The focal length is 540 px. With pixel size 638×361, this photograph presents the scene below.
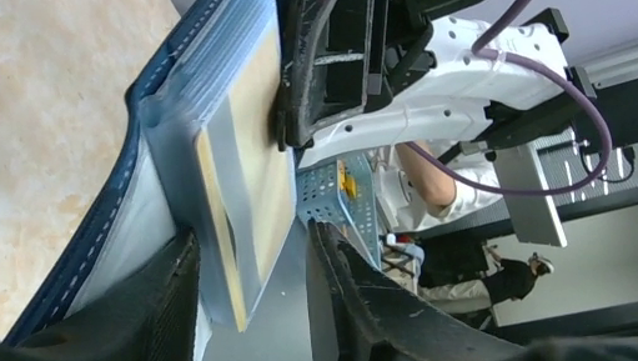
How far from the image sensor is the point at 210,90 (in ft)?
0.392

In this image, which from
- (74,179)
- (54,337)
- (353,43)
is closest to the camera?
(54,337)

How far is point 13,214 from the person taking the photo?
35.0 cm

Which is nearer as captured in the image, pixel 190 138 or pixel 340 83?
pixel 190 138

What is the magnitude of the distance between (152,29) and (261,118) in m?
0.521

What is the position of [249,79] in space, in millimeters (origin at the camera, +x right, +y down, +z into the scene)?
(-19, -27, 140)

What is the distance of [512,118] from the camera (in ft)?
1.752

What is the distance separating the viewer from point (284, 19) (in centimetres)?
18.7

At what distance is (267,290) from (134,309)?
64.6cm

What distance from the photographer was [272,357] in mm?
670

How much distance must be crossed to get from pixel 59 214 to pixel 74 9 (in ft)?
0.688

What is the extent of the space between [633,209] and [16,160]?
492.8cm

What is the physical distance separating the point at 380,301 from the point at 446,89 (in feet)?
1.216

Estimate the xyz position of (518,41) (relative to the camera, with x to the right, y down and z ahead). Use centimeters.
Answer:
(16.3, -11.5, 46.1)

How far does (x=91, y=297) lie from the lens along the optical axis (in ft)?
0.307

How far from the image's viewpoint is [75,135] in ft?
1.431

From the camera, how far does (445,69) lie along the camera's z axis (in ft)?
1.340

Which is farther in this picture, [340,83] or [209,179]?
[340,83]

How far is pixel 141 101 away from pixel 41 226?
31.3 centimetres

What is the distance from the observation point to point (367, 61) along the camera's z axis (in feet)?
0.753

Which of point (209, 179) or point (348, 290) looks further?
point (209, 179)

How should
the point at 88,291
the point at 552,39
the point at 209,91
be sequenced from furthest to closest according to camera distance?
the point at 552,39
the point at 209,91
the point at 88,291

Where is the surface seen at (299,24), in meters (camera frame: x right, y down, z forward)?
(-0.007, -0.054, 0.185)
